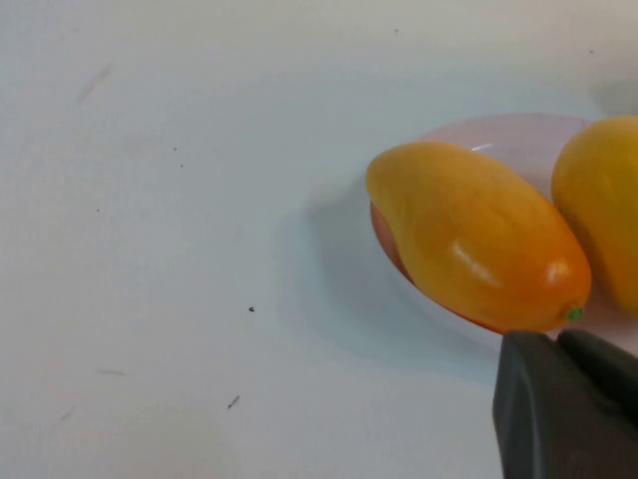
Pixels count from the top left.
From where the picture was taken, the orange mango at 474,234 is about 233 mm away.
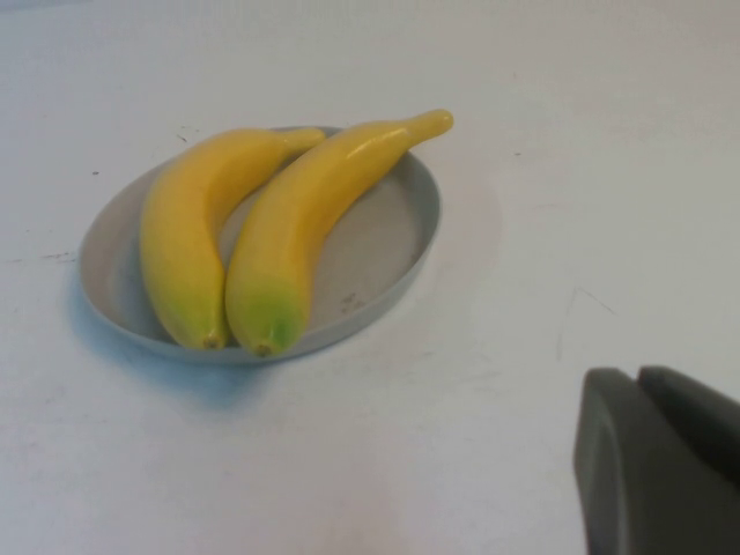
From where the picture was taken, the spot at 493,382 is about 284 mm away.
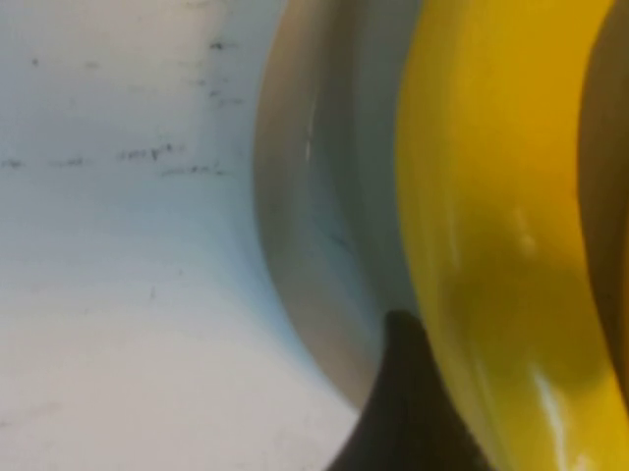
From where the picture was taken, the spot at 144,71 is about 166 mm away.
